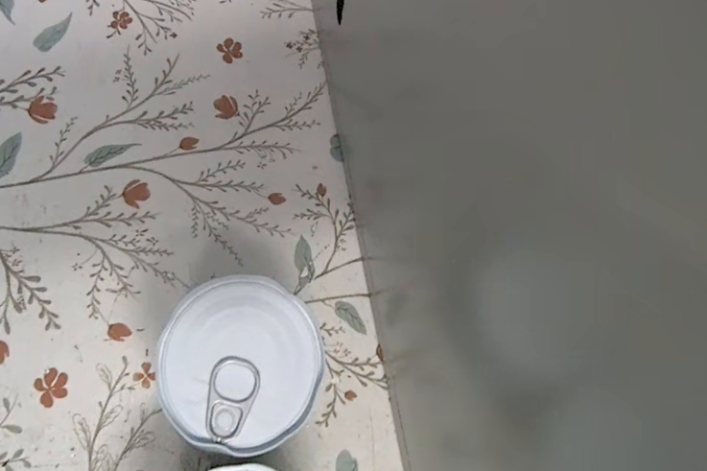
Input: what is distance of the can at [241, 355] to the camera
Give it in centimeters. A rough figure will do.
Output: around 29 centimeters
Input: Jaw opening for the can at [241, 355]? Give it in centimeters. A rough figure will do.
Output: around 7 centimeters
